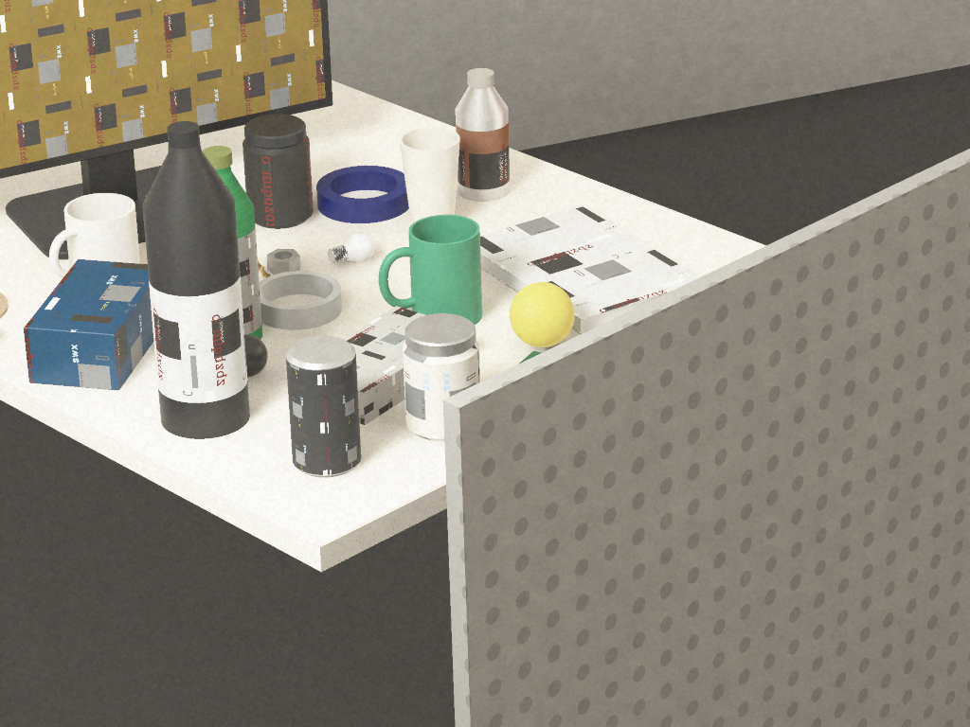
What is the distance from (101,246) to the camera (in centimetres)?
328.9

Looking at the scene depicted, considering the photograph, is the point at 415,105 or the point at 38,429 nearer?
the point at 38,429

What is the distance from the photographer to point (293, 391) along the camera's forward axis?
2903mm

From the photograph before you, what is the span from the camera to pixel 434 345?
294.2 centimetres

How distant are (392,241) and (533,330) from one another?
0.33 meters

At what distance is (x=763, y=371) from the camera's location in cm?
287.2

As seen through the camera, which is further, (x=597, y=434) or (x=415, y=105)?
(x=415, y=105)

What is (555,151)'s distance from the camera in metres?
5.95

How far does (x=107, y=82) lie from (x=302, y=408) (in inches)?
26.01

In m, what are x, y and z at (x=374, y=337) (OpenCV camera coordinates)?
(-0.111, -0.026, 3.113)

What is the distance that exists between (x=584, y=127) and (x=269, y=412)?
301.1 cm

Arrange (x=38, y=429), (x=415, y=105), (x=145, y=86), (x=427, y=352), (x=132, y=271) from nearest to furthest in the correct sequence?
(x=427, y=352), (x=132, y=271), (x=145, y=86), (x=38, y=429), (x=415, y=105)

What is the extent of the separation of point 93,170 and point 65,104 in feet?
0.31

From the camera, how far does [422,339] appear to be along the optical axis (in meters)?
2.95

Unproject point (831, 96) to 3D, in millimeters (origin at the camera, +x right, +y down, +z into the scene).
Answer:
(691, -534, 6159)

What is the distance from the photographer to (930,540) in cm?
317.4

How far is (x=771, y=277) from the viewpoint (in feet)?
9.30
